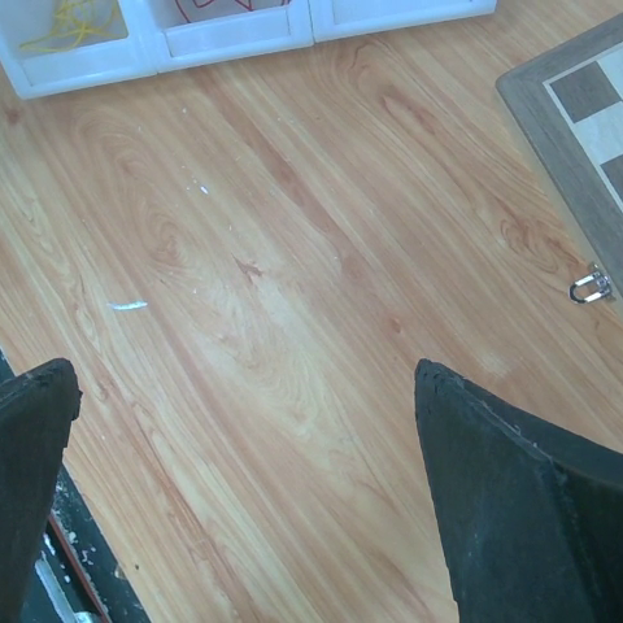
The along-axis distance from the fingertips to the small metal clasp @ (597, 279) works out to 149 mm.
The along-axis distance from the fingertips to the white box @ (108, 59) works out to 331 mm.
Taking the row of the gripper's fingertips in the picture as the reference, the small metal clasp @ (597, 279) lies above it.
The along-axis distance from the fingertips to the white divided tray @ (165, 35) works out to 327 mm.
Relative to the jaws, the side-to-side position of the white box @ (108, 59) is 111 mm left.
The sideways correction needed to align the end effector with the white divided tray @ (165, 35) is 65 mm left.
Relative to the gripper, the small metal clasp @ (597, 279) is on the right.
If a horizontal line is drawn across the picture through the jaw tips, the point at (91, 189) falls above it.
